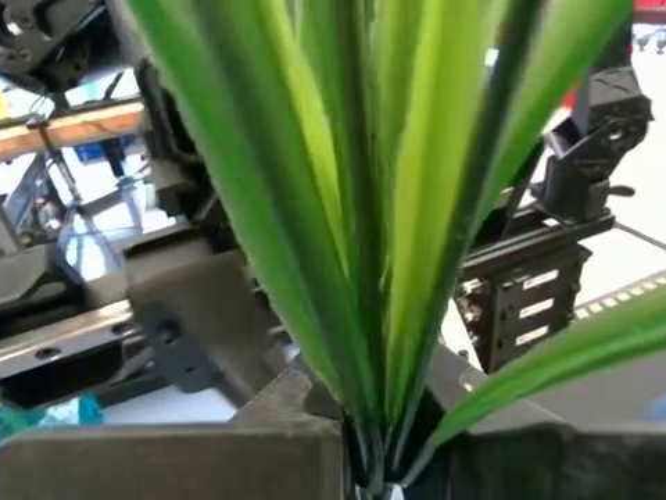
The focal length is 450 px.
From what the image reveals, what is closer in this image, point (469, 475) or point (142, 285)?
point (469, 475)

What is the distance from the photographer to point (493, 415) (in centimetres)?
6.0

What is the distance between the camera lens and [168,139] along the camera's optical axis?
6.45 inches

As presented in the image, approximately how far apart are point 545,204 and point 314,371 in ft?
1.709

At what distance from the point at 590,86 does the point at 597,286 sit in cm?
144.9

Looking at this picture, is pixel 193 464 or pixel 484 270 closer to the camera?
pixel 193 464

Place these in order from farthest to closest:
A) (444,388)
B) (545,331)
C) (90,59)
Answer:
(545,331) > (90,59) > (444,388)

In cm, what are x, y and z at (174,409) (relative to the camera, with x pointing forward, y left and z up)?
(37.0, 13.2, -13.2)

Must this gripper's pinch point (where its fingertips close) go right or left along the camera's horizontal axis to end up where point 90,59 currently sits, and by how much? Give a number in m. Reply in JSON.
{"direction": "left", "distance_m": 0.106}

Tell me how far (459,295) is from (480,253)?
53 mm

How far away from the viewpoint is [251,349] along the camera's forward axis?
146 mm

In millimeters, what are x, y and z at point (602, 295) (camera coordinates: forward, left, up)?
(1620, -971, -163)

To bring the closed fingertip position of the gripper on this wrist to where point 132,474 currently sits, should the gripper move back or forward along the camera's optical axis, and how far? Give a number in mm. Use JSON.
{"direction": "back", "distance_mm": 74}

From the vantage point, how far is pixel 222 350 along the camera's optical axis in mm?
144

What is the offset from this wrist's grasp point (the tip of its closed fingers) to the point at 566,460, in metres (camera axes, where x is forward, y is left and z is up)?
(-0.074, -0.010, 0.004)

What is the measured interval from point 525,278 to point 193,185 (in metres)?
0.423

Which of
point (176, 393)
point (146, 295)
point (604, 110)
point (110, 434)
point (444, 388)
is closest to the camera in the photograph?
point (110, 434)

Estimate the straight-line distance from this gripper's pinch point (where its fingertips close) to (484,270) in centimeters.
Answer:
39.7

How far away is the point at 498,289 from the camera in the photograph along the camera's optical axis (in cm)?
48.5

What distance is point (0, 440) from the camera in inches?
9.13

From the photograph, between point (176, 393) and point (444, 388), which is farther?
point (176, 393)

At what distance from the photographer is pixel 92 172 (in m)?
2.765

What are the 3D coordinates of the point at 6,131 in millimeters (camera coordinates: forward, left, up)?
(1386, 1027, 373)

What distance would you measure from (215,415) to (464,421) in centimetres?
34.2

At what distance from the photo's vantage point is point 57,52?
0.177 meters

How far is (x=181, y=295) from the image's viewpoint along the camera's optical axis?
5.42 inches

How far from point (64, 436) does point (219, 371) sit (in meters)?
0.118
